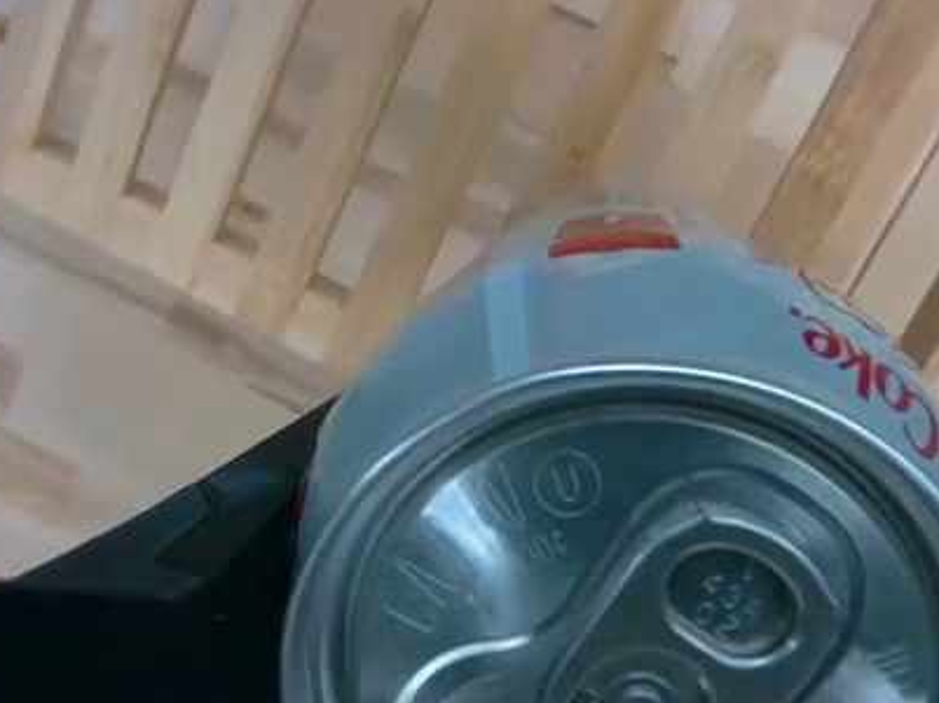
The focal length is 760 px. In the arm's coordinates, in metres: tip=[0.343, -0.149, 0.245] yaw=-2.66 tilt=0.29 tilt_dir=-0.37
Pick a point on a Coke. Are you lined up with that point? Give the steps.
Coke: at (635, 563)
Going straight down, the gripper lands at: (636, 426)
Error right in the image ≈ 0.005 m
Error up in the image ≈ 0.005 m (as if seen from straight overhead; perspective puts the point's pixel below the landing spot)
Image right, in the arm's axes = (cos(yaw), sin(yaw)) = (cos(-2.66), sin(-2.66)) = (-0.886, -0.463)
Image up, in the arm's axes = (-sin(yaw), cos(yaw)) = (0.463, -0.886)
Move = error right × image right + error up × image up = 0.005 × (-0.886, -0.463) + 0.005 × (0.463, -0.886) = (-0.002, -0.007) m
New position = tip + move = (0.343, -0.149) + (-0.002, -0.007) = (0.341, -0.156) m
Length of the move = √((-0.002)² + (-0.007)²) = 0.007 m
Lined up (within 0.02 m)? 0.007 < 0.02, so yes
